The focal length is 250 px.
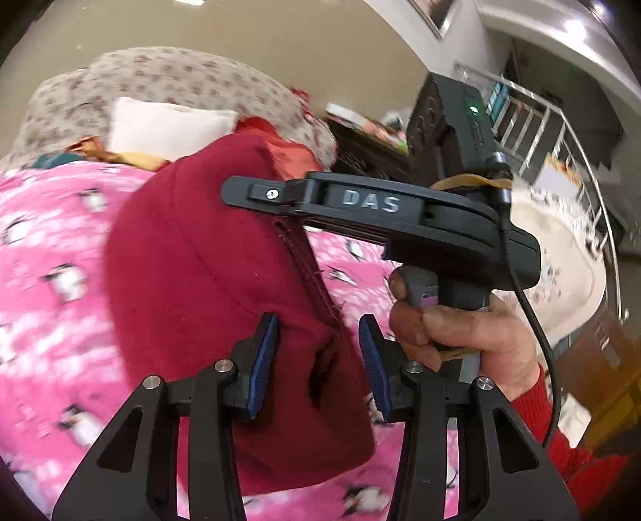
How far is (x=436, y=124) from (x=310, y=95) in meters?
1.293

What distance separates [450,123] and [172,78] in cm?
86.2

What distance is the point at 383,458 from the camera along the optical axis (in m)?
0.193

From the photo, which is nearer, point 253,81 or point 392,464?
point 392,464

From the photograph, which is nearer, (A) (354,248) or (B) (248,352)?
(B) (248,352)

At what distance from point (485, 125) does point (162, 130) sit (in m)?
0.747

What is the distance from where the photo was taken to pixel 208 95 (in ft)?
2.078

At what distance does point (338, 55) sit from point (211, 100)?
834 millimetres

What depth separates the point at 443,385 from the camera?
65mm

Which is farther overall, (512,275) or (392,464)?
(392,464)

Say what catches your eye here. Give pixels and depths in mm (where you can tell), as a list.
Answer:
- dark red fleece garment [208,289]: 116 mm
- pink penguin bedspread [44,261]

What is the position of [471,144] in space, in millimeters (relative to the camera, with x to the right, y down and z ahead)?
(74, -57, 92)

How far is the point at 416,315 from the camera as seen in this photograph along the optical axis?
4.84 inches

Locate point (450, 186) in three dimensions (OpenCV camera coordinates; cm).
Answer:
(6.0, -3.5, 9.7)

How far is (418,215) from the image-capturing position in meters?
0.083

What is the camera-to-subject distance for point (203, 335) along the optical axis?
4.20 inches

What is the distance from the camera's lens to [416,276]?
0.125 m

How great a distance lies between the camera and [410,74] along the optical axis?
1.345m
